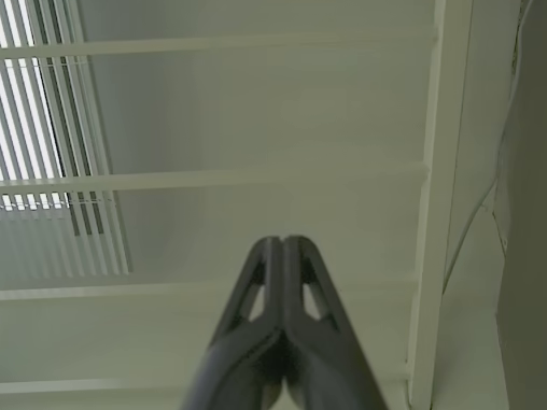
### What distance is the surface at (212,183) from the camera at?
approximately 78 centimetres

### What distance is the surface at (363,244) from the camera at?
approximately 111 centimetres

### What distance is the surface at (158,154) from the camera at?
approximately 105 centimetres

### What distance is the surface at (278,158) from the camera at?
approximately 106 centimetres

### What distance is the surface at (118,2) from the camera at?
approximately 94 centimetres

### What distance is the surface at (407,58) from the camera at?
approximately 97 centimetres

